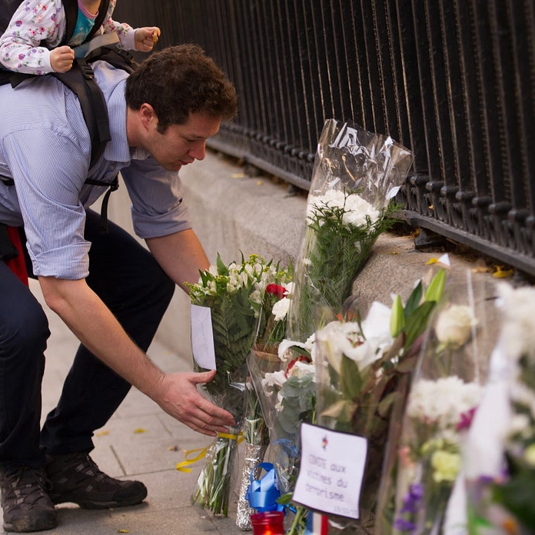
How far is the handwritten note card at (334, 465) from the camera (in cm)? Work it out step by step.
Edges: (335, 430), (324, 513)
Physical size: about 20.2 cm
Size in the image = sqrt((335 - 324)^2 + (513 - 430)^2) = 84 px
Focal length: about 1150 px
Distance from the camera = focal length * physical size / size in the image = 1150 * 20.2 / 84 = 276.5 cm
